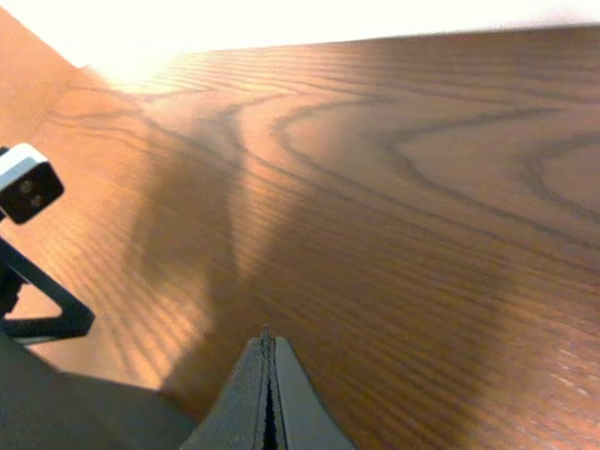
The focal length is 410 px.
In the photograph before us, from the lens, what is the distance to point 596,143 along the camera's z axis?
22.6 centimetres

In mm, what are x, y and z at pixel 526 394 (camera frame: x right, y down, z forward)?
(102, 77, 192)

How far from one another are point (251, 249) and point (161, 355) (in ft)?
0.364

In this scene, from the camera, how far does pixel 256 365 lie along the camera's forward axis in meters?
0.078

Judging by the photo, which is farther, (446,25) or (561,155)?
(446,25)

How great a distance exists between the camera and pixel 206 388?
10.94 inches

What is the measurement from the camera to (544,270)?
0.211 meters

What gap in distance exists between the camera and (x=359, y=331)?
0.799ft

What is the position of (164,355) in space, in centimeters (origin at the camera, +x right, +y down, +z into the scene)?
(-10.7, 10.3, 31.2)

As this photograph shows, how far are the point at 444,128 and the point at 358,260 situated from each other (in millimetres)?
106

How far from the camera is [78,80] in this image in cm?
72.8

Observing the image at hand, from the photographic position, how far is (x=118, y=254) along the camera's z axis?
1.335 feet

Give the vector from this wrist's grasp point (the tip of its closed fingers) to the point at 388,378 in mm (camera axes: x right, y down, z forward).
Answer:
(55, 49, 130)

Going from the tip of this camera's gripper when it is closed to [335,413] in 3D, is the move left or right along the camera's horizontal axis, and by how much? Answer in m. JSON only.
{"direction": "right", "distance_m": 0.028}

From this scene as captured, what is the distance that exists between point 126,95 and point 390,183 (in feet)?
1.525

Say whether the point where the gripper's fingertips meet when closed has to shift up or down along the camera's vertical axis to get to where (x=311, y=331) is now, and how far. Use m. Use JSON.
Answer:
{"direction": "down", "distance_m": 0.033}

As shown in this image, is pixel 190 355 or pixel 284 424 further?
pixel 190 355

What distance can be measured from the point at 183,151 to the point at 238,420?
40.4 cm

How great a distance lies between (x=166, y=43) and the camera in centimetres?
55.4

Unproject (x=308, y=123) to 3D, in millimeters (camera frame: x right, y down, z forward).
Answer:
(6, -87, 349)

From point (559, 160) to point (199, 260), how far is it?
0.260m

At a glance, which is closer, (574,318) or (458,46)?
(574,318)

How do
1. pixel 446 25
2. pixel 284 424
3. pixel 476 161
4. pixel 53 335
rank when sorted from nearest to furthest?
pixel 284 424
pixel 53 335
pixel 476 161
pixel 446 25

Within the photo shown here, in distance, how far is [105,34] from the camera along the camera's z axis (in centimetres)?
63.2

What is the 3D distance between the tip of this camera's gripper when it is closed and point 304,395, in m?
0.029

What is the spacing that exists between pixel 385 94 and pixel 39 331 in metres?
0.286

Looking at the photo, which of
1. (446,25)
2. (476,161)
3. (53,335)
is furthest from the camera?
(446,25)
